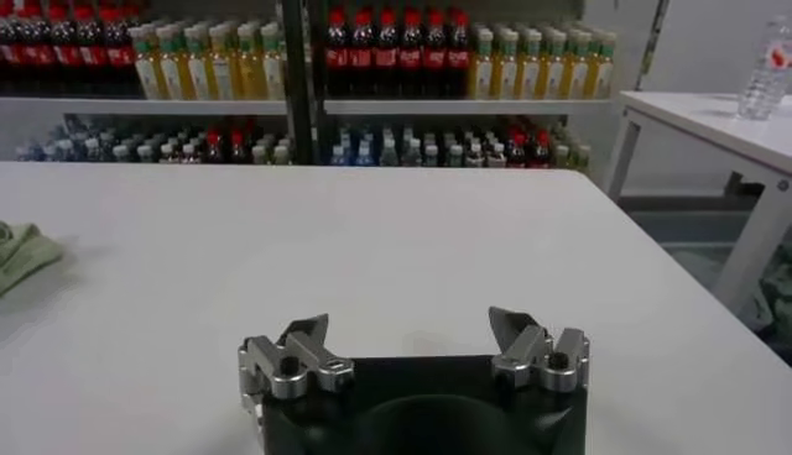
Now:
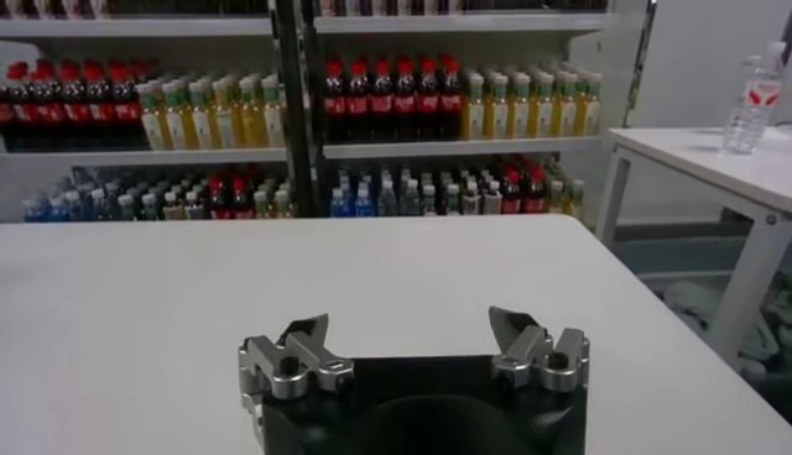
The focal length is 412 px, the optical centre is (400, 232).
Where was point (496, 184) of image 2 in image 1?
[501, 147]
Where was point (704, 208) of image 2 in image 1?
[708, 182]
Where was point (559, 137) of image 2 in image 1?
[568, 100]
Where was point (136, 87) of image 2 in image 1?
[129, 30]
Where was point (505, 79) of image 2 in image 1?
[515, 36]
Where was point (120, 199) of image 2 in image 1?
[115, 150]
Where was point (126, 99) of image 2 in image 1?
[119, 43]
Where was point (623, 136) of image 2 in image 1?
[635, 99]
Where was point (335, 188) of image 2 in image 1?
[336, 145]
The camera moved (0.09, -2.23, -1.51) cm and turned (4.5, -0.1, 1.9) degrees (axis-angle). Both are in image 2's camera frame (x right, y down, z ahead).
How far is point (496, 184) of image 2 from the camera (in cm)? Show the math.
In image 1: (501, 147)
Lens distortion: small
With the camera's turn undone = (501, 147) rotated by (-4.5, 0.1, -1.9) degrees = (498, 177)
Shift in y = 177 - 184 = -7 px, too small to triangulate
Depth ≈ 136.2 cm
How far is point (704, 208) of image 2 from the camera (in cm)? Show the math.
In image 1: (708, 182)
Lens distortion: small
With the camera's turn undone = (708, 182) rotated by (-4.5, 0.1, -1.9) degrees = (706, 204)
Shift in y = 204 - 208 = -4 px, too small to triangulate
Depth ≈ 218.8 cm
